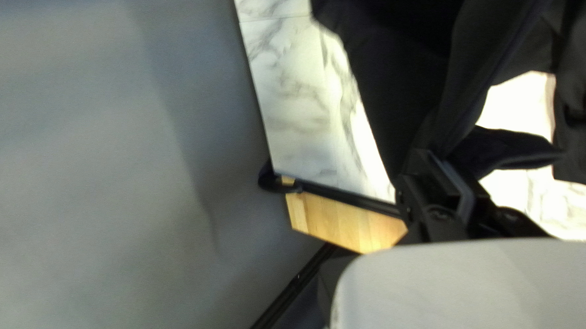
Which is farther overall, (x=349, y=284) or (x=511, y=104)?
(x=511, y=104)

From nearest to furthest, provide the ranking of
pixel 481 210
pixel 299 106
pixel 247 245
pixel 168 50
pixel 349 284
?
pixel 349 284 < pixel 481 210 < pixel 168 50 < pixel 299 106 < pixel 247 245

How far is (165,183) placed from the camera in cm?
54.9

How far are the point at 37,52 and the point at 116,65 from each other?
87 millimetres

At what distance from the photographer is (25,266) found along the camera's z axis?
1.382ft

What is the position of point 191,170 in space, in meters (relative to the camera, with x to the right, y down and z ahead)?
(-0.179, -0.005, 0.582)

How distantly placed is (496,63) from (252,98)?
560 mm

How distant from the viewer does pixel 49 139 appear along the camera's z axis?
41.2 centimetres

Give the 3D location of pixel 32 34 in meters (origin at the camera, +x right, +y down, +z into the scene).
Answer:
(-0.297, -0.157, 0.378)

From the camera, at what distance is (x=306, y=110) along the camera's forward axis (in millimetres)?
575

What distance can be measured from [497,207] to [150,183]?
508mm

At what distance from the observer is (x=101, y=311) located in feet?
1.674

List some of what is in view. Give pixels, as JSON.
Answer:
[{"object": "black t-shirt", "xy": [397, 72]}]

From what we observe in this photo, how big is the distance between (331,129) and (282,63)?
0.136 m

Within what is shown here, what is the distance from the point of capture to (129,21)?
45.3 centimetres

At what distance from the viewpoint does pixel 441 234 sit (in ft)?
0.341

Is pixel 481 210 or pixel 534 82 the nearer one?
pixel 481 210

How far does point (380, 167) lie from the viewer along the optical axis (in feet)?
1.794
